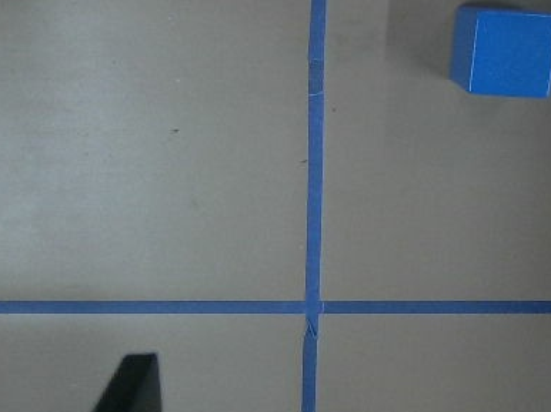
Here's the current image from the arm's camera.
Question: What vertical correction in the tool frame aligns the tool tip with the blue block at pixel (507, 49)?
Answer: up by 7.7 cm

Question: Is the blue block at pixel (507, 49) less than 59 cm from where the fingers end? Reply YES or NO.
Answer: YES

